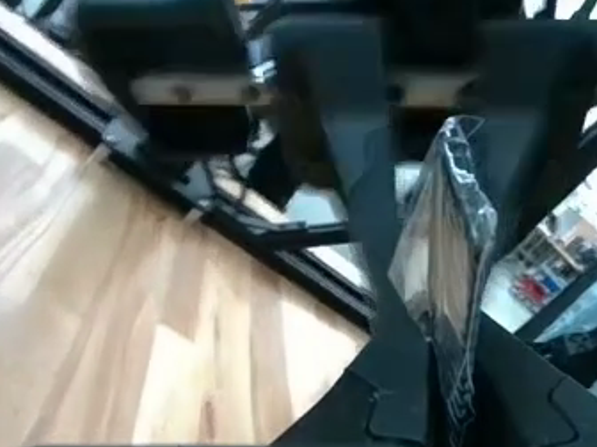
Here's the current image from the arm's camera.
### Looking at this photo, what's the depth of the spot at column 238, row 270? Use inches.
24.7 in

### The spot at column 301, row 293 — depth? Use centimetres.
69.3 cm

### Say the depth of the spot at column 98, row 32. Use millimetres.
159 mm

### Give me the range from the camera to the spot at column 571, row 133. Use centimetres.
15.0 cm

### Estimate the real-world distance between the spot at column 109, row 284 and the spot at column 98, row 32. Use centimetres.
32.6 cm

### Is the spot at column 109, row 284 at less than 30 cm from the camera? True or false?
false

